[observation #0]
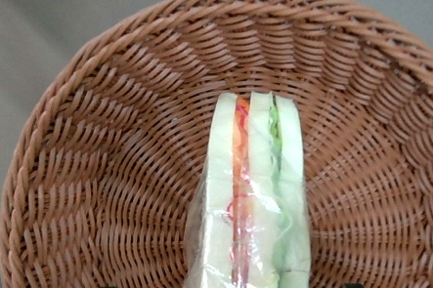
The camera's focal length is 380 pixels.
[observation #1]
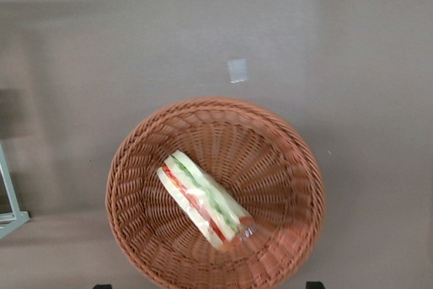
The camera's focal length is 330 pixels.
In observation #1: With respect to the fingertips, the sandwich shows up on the left side of the frame.
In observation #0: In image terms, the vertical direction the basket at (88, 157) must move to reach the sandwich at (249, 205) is down.
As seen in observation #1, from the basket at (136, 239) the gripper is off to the right.
